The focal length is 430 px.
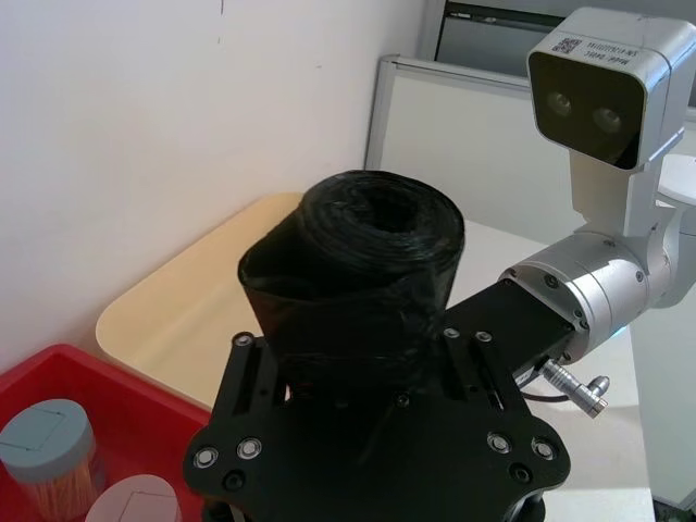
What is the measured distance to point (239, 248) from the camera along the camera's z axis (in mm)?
583

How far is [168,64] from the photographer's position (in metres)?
0.384

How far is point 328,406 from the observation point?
0.386 feet

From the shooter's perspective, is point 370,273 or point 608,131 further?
point 608,131

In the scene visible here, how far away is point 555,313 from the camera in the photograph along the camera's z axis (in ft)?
0.661

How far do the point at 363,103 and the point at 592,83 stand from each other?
746 mm

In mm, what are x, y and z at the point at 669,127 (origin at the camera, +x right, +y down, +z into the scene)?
(111, -46, 146)

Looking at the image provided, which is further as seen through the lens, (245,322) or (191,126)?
(245,322)

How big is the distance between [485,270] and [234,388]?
0.629 metres

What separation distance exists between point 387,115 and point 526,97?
0.265 m

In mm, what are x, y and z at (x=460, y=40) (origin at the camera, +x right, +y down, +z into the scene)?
(263, -511, 983)

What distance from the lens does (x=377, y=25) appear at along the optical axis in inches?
30.26

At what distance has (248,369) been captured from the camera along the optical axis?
14.5cm

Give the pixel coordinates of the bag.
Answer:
[359, 250]

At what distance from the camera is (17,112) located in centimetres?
28.4

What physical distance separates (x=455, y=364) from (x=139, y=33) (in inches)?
14.38

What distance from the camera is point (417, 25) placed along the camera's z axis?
0.962m

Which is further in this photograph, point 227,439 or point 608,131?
point 608,131
